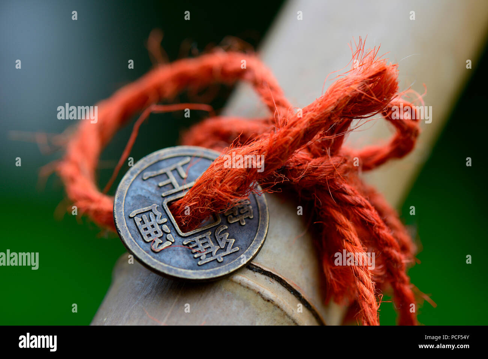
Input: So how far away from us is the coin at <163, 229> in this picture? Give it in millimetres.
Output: Approximately 97 mm.
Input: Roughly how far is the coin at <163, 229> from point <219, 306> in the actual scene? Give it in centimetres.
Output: 1.4 cm or so.
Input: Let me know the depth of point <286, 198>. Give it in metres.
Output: Estimated at 0.104 m.
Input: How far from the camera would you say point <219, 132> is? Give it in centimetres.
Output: Looks like 11.3 cm.
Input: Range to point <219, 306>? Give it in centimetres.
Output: 9.4 cm, roughly.
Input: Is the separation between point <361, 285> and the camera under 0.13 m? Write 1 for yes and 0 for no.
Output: 1
